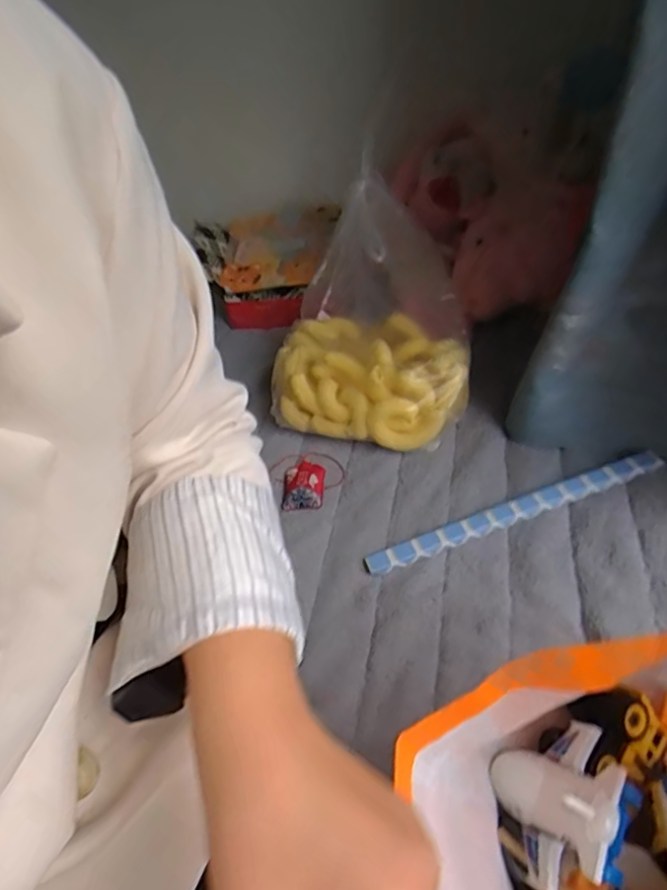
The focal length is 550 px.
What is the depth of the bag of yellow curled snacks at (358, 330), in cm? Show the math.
Edges: (370, 172), (370, 442)
True size ≈ 39.8 cm
Size in pixels = 442 - 172 = 270 px
Depth = focal length · true size / size in pixels = 550 · 39.8 / 270 = 81.1 cm
